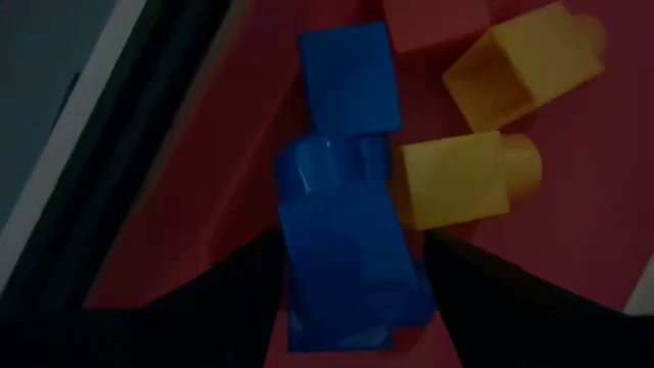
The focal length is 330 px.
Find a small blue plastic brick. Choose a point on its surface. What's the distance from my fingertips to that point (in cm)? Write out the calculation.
Where the fingertips would meet: at (359, 244), depth ≈ 11.0 cm
Small blue plastic brick: at (345, 54), depth ≈ 11.0 cm
Ahead = object depth - fingertip depth = 11.0 - 11.0 = 0.0 cm
Right of the fingertips ≈ -0.5 cm
Down from the fingertips ≈ -6.3 cm
Total distance = √(ahead² + right² + down²) = √(0.0² + (-0.5)² + (-6.3)²) = 6.3 cm
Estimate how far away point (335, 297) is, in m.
0.092
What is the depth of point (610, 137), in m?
0.157
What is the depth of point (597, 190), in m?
0.158
